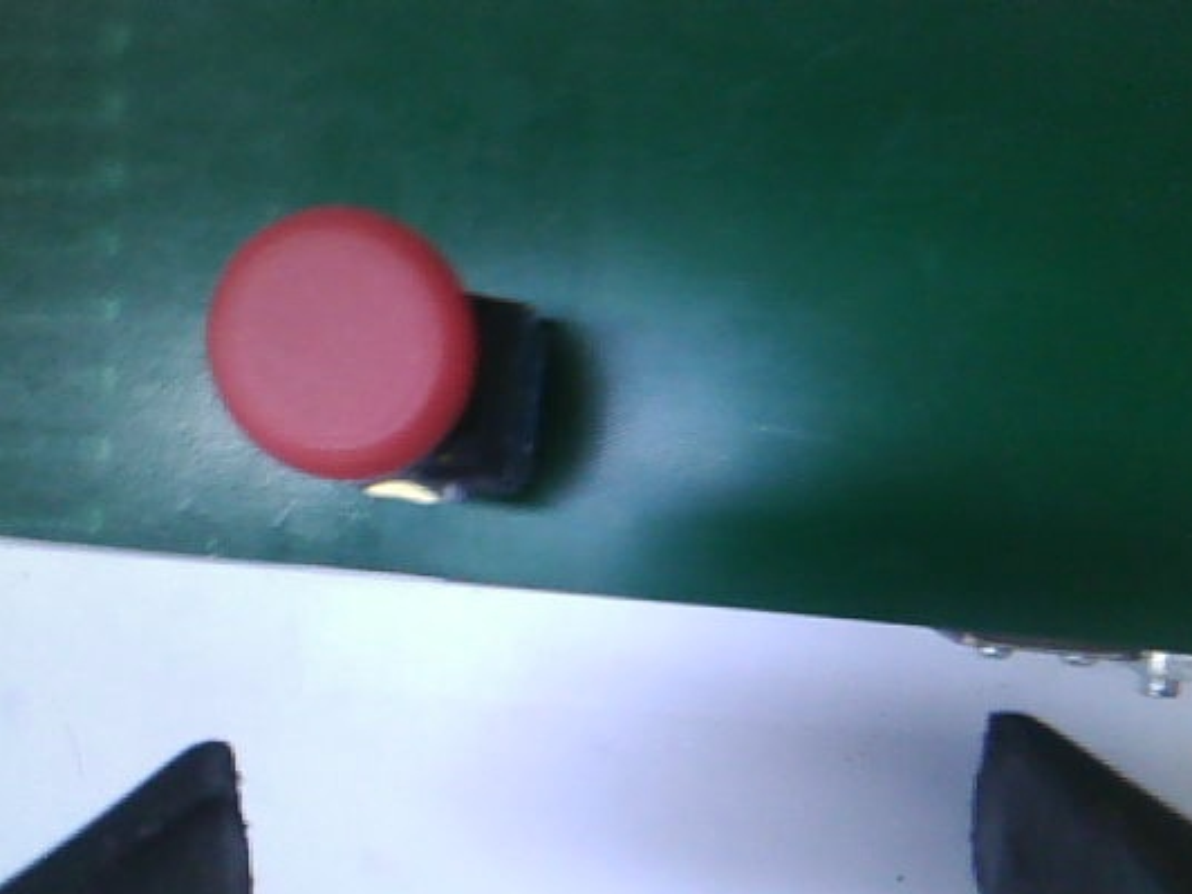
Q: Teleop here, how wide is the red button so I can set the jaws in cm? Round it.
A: about 4 centimetres
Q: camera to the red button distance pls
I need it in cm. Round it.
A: about 15 centimetres
